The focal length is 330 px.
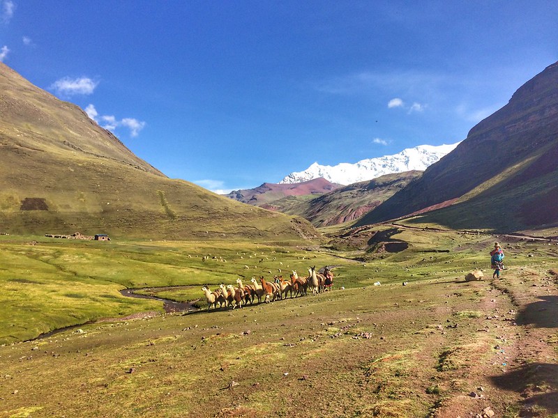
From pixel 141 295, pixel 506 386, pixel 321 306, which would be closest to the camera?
pixel 506 386

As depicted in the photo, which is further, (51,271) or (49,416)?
(51,271)

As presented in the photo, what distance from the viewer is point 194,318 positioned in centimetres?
3438

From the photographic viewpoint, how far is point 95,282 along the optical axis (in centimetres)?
7250

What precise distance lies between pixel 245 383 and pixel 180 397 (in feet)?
8.38

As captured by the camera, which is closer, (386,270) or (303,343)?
(303,343)

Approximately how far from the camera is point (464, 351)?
13492 mm

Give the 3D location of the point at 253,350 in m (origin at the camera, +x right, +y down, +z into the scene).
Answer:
(-1.37, 7.66, 18.02)

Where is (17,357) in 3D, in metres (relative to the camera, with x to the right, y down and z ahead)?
(-20.60, 11.71, 26.27)

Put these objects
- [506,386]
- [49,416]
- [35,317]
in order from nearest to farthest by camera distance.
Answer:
[506,386] → [49,416] → [35,317]

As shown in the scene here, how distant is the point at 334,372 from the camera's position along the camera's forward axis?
44.1ft

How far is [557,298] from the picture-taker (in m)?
21.4

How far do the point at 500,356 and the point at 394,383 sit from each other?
15.9 ft

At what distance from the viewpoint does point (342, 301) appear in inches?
1267

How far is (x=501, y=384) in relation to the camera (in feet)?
35.0

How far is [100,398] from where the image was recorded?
46.3 feet

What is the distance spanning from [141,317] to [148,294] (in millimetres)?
18690

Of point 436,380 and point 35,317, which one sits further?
point 35,317

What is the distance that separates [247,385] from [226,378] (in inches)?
65.5

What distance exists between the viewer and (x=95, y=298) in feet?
191

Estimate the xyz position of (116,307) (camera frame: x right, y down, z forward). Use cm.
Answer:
(-2629, 1593, 5391)

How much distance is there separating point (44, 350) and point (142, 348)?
11827 millimetres

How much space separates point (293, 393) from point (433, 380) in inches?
191
